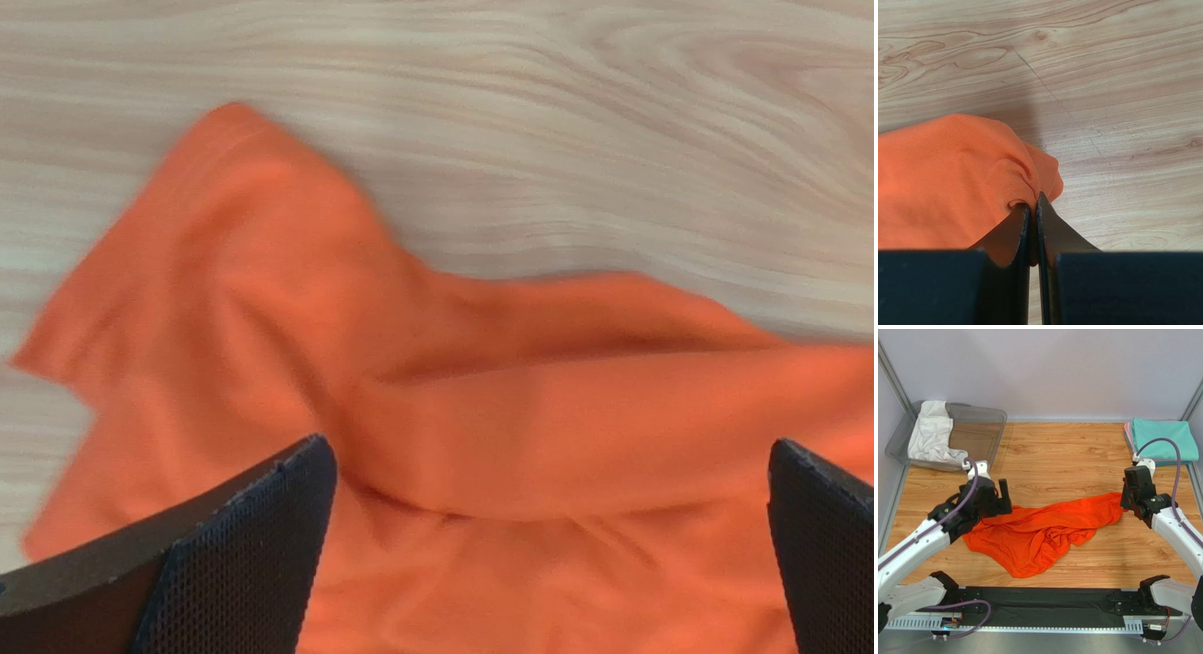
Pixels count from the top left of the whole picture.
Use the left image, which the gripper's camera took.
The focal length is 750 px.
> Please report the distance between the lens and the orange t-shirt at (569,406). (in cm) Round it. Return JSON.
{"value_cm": 27}
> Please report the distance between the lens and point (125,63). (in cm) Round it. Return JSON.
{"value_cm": 27}
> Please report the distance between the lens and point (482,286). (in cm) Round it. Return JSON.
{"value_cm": 27}
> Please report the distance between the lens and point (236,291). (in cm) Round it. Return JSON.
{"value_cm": 26}
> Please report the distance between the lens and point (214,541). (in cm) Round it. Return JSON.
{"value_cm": 10}
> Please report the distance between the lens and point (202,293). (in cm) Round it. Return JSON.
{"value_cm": 27}
